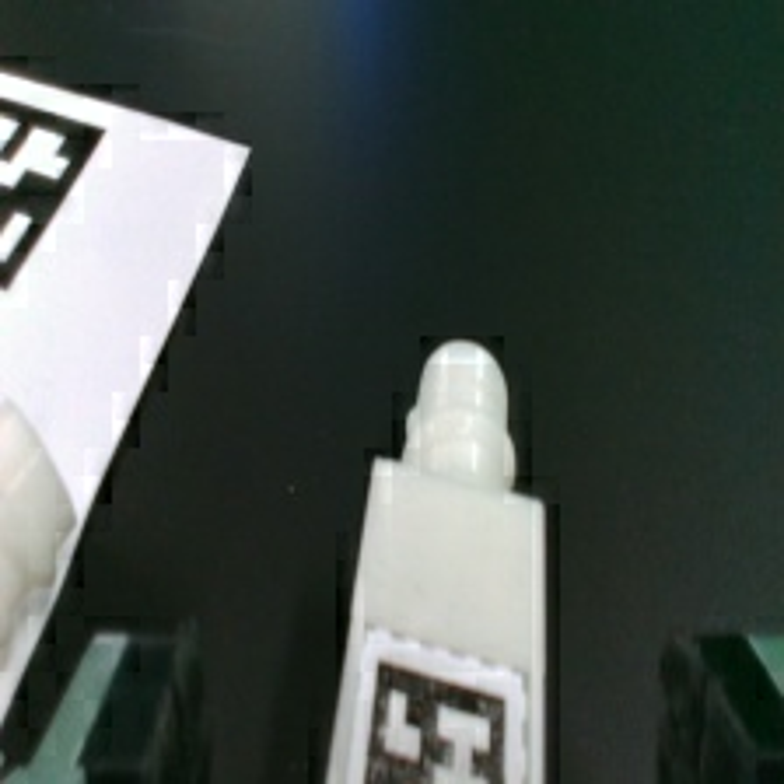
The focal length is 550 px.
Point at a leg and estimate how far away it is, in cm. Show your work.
Location: (449, 561)
Endpoints: (358, 561), (544, 561)
Apparent size = 544 − 358 = 186 px
Physical size ≈ 3.0 cm
Distance from the camera = focal length × physical size / apparent size = 550 × 3.0 / 186 = 8.9 cm
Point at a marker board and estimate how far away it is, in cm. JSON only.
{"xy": [89, 246], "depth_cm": 16.3}
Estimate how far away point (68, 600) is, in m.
0.119
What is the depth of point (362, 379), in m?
0.146
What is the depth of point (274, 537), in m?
0.126
